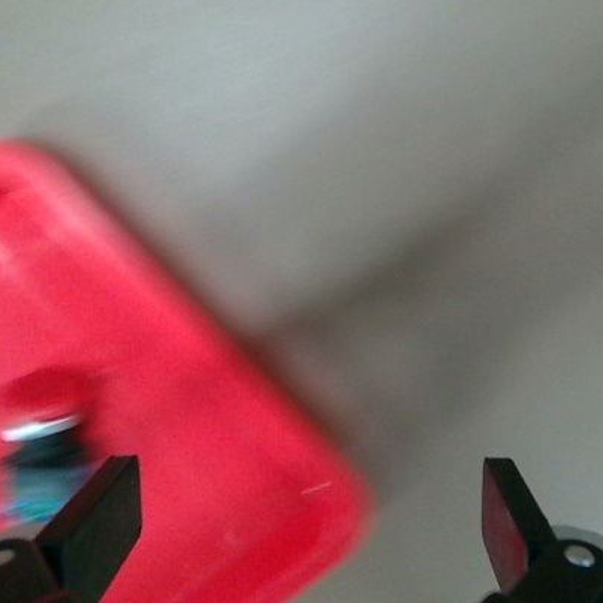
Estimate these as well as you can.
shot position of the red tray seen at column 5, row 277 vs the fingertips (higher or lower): higher
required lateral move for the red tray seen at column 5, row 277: left
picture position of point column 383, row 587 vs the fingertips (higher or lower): lower
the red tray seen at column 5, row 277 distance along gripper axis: 0.11 meters
